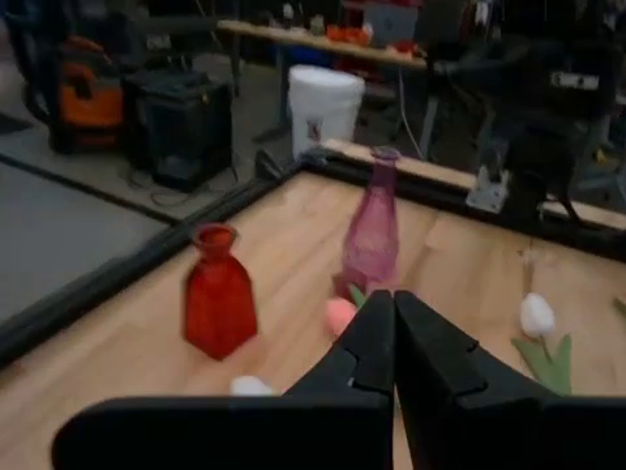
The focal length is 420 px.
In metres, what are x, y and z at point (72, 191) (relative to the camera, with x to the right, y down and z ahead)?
(-1.247, -0.228, 2.338)

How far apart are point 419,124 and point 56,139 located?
2380 mm

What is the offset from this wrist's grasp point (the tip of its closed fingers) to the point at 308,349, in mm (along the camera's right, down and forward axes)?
(-25, 87, 289)

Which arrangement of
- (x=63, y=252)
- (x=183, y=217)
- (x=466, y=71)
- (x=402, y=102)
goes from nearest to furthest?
(x=466, y=71), (x=63, y=252), (x=183, y=217), (x=402, y=102)

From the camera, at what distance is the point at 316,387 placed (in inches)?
2.36

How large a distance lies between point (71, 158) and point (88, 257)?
1.091 metres

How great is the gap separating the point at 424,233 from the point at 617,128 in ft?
8.814

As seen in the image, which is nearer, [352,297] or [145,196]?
[352,297]

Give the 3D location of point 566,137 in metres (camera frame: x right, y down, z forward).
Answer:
(0.338, -0.130, 0.529)

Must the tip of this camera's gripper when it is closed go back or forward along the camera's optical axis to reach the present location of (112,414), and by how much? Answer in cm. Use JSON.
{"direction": "back", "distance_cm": 7.2}

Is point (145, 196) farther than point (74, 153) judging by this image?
No

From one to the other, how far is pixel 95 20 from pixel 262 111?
1.309m

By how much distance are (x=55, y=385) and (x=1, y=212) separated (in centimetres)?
217.1

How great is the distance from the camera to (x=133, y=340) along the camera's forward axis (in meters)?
0.397

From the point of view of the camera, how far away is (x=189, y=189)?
2.433 meters

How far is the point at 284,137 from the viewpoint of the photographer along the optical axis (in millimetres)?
3215

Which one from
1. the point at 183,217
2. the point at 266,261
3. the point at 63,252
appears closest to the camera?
the point at 266,261

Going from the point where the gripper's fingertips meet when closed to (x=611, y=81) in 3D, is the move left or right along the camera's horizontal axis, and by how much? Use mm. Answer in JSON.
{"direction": "right", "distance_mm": 218}

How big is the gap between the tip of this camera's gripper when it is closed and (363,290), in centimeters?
37.0

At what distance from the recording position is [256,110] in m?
3.663

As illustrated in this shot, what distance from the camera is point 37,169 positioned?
8.284 ft

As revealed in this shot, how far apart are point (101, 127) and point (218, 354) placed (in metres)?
2.638

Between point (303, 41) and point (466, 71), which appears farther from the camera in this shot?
point (303, 41)

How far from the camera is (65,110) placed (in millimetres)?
2605

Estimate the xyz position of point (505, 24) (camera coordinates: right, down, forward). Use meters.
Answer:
(0.188, -0.206, 0.394)

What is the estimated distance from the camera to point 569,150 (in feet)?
1.756

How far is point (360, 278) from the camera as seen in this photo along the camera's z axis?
48.7 cm
